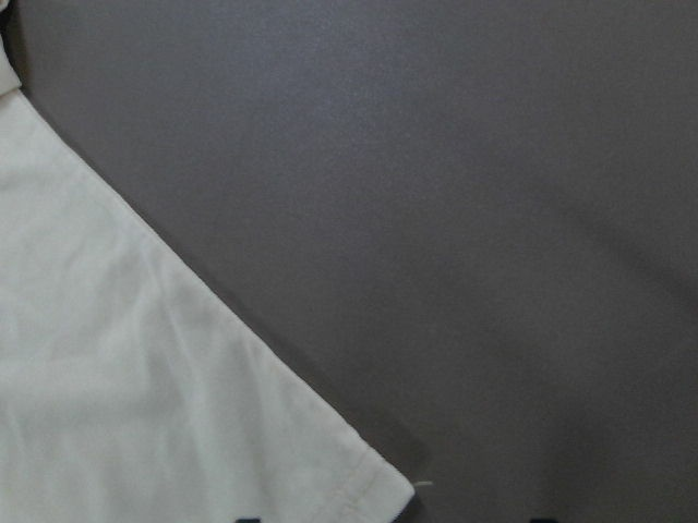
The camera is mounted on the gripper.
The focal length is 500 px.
How far back from the lens is the spot at <23, 330> (m)? Answer in JSON.
Answer:
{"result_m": 0.198}
Compute the depth of the spot at <518, 99> in camera coordinates. Answer in m. Answer in JSON.
Answer:
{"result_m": 0.175}
I need the actual distance from the spot at <23, 330> to the spot at <145, 299>, not the on-screen one. Answer in m. Answer in JSON.
Answer:
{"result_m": 0.054}
How much further away from here is the spot at <51, 61> than the spot at <279, 183> (m)? Answer in JSON.
Answer:
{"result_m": 0.035}
What is the depth separation between the spot at <145, 299> and the spot at <13, 75>, the farther of the two (m)? Answer in JSON.
Answer:
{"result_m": 0.029}
What is the depth value of the spot at <364, 265> (m)? Answer in JSON.
Answer:
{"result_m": 0.176}
need distance the spot at <51, 61> to the spot at <279, 183>
Answer in m. Answer in JSON.
Answer:
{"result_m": 0.127}
